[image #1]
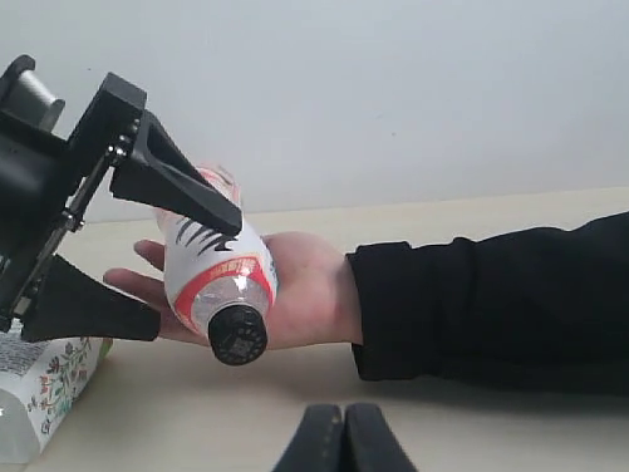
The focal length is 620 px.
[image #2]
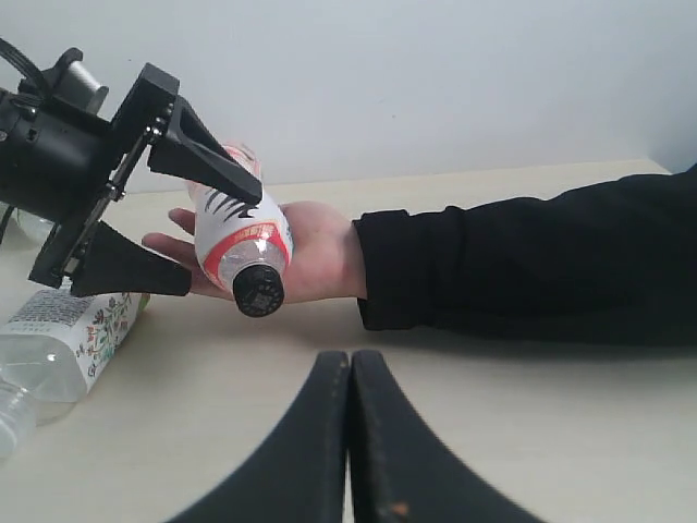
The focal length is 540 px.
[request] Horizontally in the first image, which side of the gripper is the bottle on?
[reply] left
